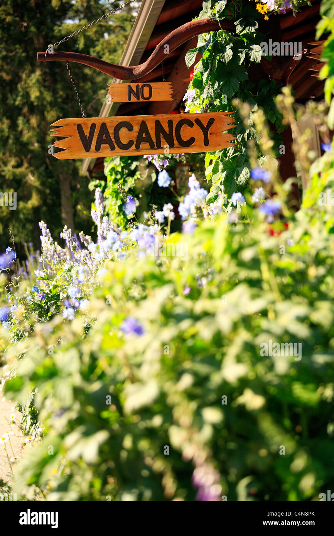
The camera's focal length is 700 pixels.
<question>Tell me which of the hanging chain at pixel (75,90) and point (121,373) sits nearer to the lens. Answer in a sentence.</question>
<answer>Of the hanging chain at pixel (75,90) and point (121,373), the camera is closer to point (121,373).</answer>
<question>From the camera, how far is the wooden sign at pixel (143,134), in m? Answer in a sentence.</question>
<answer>From where the picture was taken, the wooden sign at pixel (143,134) is about 2.83 meters away.</answer>
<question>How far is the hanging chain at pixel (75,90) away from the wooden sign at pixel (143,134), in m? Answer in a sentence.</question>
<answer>The actual distance between the hanging chain at pixel (75,90) and the wooden sign at pixel (143,134) is close to 0.40 meters.</answer>
